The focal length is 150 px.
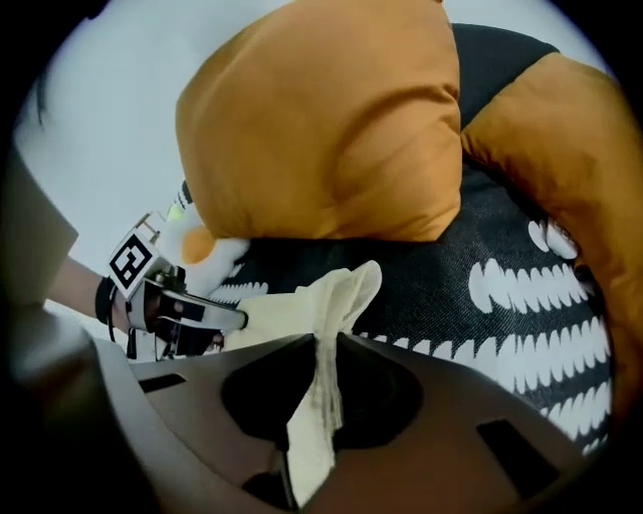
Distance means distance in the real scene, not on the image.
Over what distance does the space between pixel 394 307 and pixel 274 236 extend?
0.219 meters

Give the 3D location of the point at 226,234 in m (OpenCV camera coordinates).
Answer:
(-0.222, -0.055, 0.312)

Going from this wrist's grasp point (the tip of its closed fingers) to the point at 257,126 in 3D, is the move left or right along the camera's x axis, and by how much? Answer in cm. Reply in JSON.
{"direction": "left", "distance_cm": 6.7}

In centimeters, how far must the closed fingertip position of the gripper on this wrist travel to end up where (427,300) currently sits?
10.5

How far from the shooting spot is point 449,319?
0.333 ft

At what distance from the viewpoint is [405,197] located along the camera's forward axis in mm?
136

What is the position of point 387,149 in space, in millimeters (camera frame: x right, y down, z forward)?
(58, -99, 114)

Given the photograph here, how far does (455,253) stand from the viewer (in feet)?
0.426

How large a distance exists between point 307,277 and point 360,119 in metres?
0.193

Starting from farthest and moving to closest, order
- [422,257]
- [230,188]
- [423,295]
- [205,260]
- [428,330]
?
1. [205,260]
2. [230,188]
3. [422,257]
4. [423,295]
5. [428,330]

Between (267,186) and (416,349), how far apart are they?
0.236 metres

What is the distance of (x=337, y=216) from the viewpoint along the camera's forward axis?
0.177m

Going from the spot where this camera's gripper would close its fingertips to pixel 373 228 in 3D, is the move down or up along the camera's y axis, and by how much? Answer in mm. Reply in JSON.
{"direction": "up", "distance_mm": 88}

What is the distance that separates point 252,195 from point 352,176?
14.2cm

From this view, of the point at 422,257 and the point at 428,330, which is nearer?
the point at 428,330

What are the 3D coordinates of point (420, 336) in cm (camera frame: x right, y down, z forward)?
(8.2, 6.7, 10.7)

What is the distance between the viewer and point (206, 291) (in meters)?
0.328

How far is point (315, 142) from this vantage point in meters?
0.125

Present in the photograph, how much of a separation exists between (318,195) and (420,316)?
0.160 m

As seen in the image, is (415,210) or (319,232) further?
(319,232)

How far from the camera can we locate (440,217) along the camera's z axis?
141 mm

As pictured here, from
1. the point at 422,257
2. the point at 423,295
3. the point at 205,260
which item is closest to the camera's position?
the point at 423,295

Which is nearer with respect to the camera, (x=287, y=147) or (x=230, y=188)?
(x=287, y=147)

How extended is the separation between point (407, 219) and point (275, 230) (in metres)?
0.192

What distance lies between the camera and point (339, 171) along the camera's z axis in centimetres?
13.7

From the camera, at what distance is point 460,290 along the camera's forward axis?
0.109m

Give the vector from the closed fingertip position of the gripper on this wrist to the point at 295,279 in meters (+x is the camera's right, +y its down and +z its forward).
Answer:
(-0.034, -0.021, 0.117)
